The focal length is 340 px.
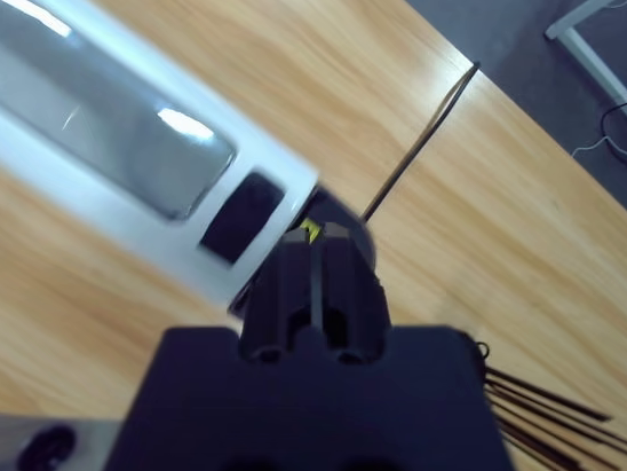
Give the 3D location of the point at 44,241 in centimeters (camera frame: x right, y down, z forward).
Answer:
(-26.7, 0.6, 33.1)

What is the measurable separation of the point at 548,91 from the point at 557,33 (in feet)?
0.722

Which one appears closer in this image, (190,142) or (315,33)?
(190,142)

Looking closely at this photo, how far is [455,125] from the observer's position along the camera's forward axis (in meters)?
0.444

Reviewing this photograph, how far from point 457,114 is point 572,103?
1400mm

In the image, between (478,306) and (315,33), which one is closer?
(315,33)

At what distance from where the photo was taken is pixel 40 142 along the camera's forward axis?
14.5 cm

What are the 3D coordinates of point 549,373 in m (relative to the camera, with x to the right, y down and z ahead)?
(0.322, 0.187, 0.458)

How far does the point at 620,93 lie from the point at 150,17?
73.49 inches

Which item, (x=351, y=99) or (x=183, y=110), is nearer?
(x=183, y=110)

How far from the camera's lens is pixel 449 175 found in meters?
0.439

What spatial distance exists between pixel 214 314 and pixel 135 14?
12.98 inches

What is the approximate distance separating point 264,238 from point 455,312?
35.0cm

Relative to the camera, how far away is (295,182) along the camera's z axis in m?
0.172

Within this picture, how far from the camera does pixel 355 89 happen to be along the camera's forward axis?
416 millimetres

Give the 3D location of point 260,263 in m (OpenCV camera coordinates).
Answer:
(-0.026, 0.013, 0.165)

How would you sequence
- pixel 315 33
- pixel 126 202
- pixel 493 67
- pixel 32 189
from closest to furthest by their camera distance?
pixel 126 202
pixel 32 189
pixel 315 33
pixel 493 67

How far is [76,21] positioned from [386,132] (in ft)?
1.095

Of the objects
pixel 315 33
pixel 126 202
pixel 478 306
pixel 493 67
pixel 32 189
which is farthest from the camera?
pixel 493 67

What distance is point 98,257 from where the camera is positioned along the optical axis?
1.121 ft

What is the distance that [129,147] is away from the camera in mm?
151

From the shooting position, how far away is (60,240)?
1.098ft

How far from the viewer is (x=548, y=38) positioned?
1.432m
